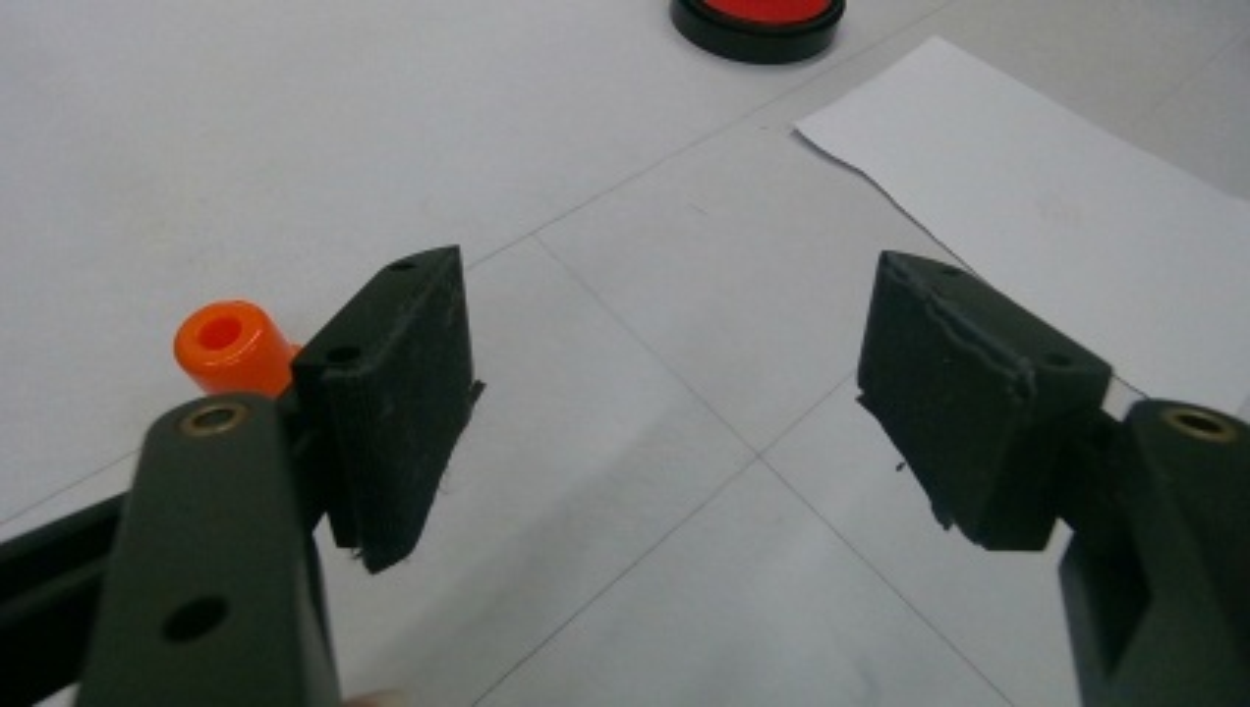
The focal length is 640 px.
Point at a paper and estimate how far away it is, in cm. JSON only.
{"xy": [1109, 243], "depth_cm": 20.1}
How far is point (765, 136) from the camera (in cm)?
21.9
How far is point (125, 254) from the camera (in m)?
0.174
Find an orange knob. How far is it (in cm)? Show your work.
Location: (231, 349)
Opposite edges: (201, 387), (270, 318)
Size in pixels = √((270 - 201)² + (387 - 318)²) = 98 px
Physical size ≈ 1.8 cm
Distance from the camera = focal length × physical size / size in pixels = 640 × 1.8 / 98 = 11.8 cm
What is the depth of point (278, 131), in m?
0.206
